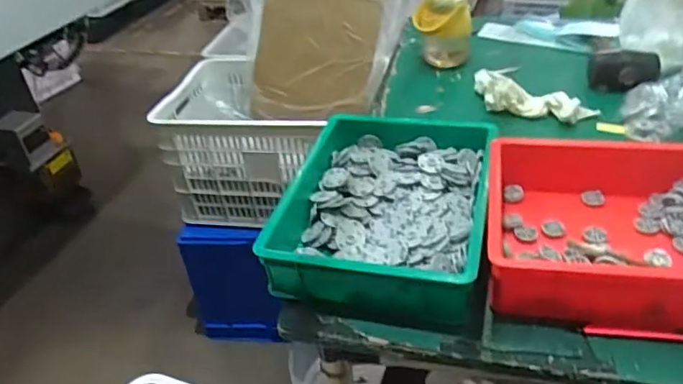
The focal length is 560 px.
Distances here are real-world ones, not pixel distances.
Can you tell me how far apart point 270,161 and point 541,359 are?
0.94m

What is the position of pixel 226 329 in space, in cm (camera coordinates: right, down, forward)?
(-36.5, 43.5, 178.1)

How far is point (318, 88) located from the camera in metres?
1.70

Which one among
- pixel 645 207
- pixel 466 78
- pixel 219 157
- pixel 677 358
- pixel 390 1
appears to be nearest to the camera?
pixel 677 358

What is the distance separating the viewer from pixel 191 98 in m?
1.67

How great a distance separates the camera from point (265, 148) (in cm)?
142.5

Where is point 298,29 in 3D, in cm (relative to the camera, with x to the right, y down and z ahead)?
(-13.0, -49.3, 171.4)

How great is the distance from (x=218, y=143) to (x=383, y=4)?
63.8 cm

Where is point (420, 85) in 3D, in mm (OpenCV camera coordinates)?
(177, -239, 1270)

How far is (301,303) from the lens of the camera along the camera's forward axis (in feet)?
2.37

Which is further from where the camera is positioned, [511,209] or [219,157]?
[219,157]

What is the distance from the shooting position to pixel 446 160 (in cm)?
89.4

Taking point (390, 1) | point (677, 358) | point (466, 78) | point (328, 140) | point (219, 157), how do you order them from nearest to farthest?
point (677, 358) < point (328, 140) < point (466, 78) < point (219, 157) < point (390, 1)

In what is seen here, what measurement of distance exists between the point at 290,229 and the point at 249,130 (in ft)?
2.14

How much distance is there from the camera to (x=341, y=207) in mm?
840

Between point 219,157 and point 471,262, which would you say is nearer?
point 471,262

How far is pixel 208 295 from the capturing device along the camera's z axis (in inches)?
68.44

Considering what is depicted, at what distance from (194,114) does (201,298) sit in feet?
1.85

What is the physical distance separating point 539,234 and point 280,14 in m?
1.19

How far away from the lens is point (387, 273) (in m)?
0.67

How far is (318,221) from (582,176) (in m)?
0.42

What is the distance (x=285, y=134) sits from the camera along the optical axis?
4.597 ft

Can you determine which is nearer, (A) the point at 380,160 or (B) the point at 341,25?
(A) the point at 380,160
